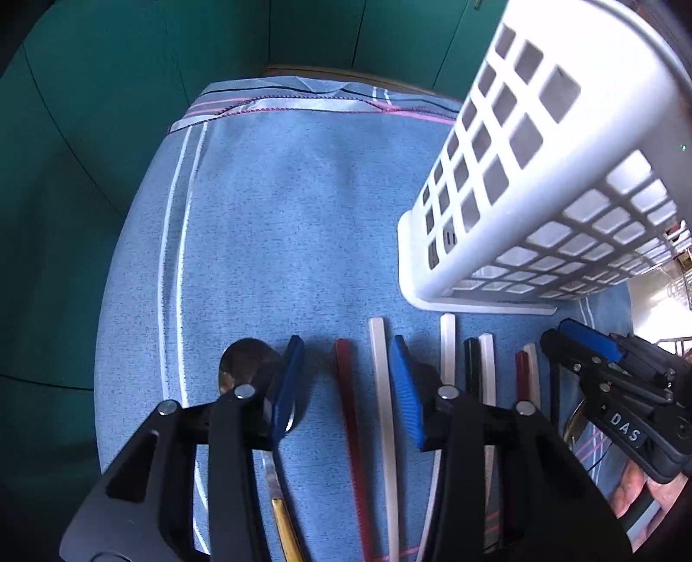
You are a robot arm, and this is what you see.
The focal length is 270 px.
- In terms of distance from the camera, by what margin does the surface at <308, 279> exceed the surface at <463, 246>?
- 0.05 metres
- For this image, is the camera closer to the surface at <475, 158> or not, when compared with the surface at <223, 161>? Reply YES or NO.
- YES
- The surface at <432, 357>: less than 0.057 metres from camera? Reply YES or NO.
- NO
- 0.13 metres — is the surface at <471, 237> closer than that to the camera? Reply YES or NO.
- YES
